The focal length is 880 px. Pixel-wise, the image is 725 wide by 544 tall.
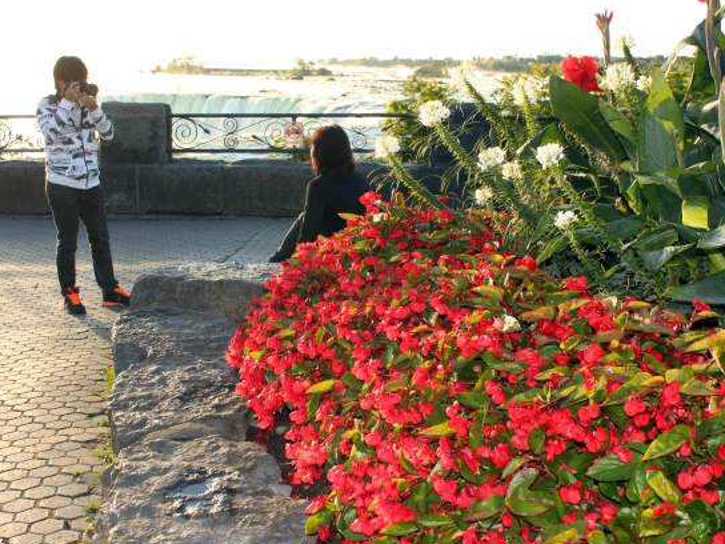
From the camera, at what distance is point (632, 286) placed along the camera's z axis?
3.16 m

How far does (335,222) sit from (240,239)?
15.3 ft

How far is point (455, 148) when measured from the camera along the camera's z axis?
3593 millimetres

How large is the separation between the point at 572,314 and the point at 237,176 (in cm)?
919

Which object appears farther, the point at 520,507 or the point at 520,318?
the point at 520,318

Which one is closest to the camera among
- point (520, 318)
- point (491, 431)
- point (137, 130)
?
point (491, 431)

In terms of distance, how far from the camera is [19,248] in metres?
9.46

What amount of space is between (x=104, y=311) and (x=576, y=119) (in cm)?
470

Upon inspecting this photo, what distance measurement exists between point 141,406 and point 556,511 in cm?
219

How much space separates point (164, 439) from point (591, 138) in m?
1.89

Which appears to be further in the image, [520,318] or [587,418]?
[520,318]

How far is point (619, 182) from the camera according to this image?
3106 millimetres

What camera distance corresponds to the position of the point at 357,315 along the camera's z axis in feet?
10.1

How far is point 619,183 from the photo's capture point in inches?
122

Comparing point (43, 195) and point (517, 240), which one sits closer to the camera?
point (517, 240)

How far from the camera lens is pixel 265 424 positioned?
3.36 m

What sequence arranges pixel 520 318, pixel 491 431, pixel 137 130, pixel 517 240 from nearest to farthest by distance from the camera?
pixel 491 431 → pixel 520 318 → pixel 517 240 → pixel 137 130

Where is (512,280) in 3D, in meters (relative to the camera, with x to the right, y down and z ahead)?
(0.51, 0.03, 2.96)

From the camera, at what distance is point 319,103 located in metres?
13.9

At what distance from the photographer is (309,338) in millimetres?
3209

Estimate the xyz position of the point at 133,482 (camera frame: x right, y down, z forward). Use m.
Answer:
(-0.75, 0.69, 2.91)

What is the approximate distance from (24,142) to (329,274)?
31.9 ft

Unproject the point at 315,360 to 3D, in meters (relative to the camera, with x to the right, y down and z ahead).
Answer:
(-0.17, 0.33, 3.25)
